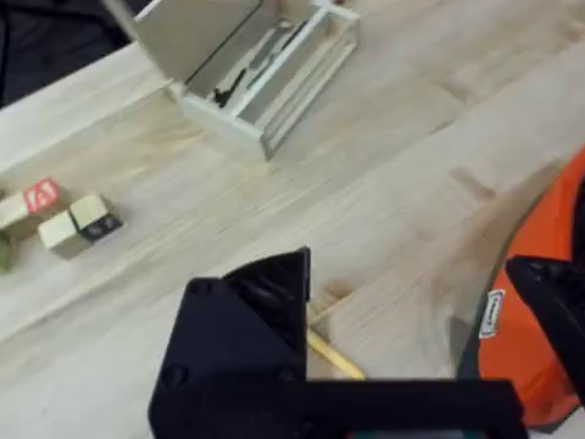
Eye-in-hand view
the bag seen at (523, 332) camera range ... 0.287 m
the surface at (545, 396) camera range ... 0.268 m
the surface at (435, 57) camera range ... 0.466 m
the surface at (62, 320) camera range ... 0.415 m
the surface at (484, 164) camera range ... 0.413 m
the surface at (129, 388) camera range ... 0.382 m
